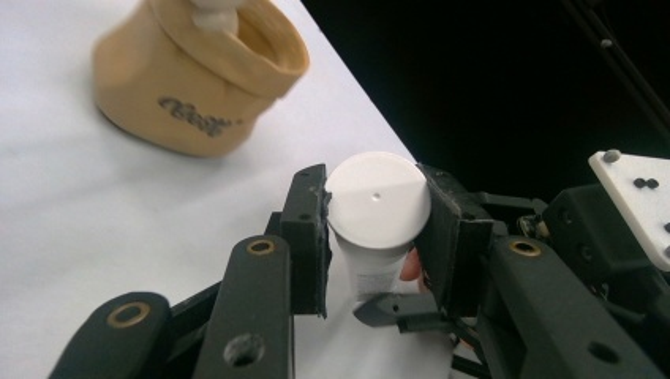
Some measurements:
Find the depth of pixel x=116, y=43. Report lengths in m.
0.155 m
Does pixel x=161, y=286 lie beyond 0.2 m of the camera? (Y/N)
N
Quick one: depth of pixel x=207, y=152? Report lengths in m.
0.189 m
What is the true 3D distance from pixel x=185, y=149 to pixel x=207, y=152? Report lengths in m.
0.012 m
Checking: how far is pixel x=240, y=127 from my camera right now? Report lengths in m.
0.182 m
